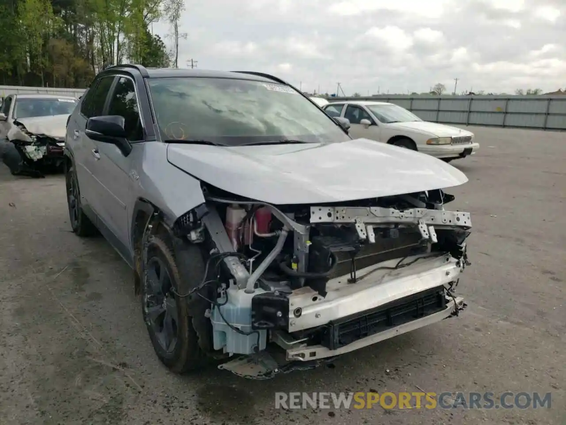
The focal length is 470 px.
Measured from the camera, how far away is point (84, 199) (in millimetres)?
5000

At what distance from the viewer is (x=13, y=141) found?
31.4 ft

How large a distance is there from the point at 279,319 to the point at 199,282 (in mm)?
543

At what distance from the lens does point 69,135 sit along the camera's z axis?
5594 mm

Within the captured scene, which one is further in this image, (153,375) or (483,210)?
(483,210)

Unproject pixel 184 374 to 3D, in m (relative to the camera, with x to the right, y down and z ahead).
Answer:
(-0.62, 1.01, 2.92)

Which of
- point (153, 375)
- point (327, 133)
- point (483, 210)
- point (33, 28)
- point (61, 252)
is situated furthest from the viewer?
point (33, 28)

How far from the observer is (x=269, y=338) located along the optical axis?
2.52 metres

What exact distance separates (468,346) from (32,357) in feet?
10.0

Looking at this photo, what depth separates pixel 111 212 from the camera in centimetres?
398

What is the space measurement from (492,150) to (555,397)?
1481 cm

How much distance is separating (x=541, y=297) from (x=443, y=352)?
1.53 m

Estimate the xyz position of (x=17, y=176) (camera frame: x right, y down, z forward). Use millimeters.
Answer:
(-5658, -757, 9945)

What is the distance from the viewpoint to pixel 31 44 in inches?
1444

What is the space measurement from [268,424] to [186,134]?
198cm

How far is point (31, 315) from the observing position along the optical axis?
12.3 ft

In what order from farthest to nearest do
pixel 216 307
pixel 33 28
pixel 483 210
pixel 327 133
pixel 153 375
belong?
pixel 33 28 > pixel 483 210 > pixel 327 133 > pixel 153 375 > pixel 216 307

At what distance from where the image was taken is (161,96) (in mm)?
3637

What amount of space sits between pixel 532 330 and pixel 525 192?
19.8 ft

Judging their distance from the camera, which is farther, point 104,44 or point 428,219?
point 104,44

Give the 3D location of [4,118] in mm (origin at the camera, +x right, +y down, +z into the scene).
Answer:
(-5954, -2010, 10000)

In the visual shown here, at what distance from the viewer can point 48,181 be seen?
9438 mm

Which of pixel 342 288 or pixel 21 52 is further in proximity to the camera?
pixel 21 52
